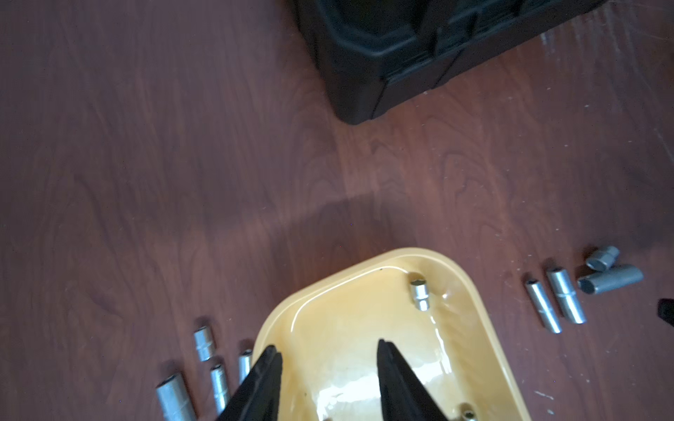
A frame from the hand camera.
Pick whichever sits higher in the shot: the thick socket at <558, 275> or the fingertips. The thick socket at <558, 275>.
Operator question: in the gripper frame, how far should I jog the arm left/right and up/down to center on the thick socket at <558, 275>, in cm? 21.5 cm to the right / 6.3 cm down.
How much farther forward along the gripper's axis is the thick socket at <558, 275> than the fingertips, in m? 0.113 m.
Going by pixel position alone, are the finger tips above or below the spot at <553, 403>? Above.
